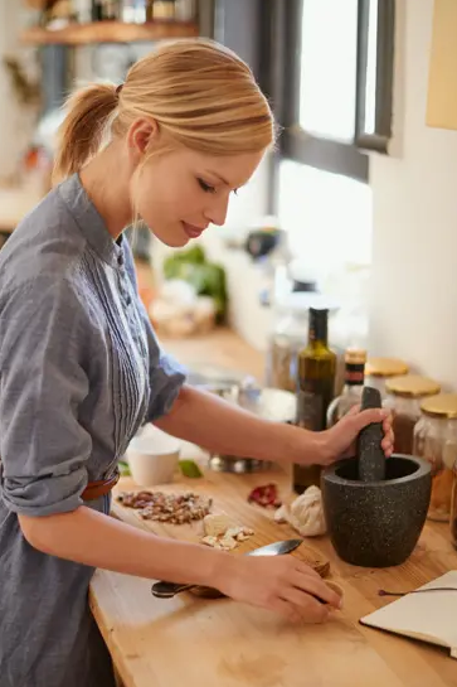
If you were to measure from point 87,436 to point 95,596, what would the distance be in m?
0.24

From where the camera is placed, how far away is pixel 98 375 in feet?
4.56

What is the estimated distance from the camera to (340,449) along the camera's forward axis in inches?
67.3

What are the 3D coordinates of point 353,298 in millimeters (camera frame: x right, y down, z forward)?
(259, -94, 2364)

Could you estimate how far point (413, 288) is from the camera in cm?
202

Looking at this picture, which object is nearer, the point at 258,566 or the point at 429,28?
the point at 258,566

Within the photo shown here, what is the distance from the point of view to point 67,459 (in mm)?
1298

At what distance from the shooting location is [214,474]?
1.95m

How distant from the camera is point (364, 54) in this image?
2.23 meters

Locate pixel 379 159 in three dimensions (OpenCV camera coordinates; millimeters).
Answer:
(286, -348, 2161)

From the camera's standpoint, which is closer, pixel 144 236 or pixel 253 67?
pixel 253 67

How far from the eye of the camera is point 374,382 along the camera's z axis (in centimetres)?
196

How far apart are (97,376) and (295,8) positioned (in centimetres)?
173

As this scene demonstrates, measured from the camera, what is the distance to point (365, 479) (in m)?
1.57

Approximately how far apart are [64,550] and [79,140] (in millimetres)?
570

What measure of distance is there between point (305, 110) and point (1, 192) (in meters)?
2.82

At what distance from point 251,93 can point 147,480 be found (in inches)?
29.0

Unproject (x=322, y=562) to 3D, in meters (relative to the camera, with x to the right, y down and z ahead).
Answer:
(0.13, 0.29, 1.51)

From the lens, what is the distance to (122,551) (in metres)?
1.34

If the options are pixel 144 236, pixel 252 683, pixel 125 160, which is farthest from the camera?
pixel 144 236

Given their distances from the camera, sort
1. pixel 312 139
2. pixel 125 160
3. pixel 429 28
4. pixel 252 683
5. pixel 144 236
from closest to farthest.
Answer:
1. pixel 252 683
2. pixel 125 160
3. pixel 429 28
4. pixel 312 139
5. pixel 144 236

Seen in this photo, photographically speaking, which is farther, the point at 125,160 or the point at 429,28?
the point at 429,28

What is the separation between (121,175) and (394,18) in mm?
758
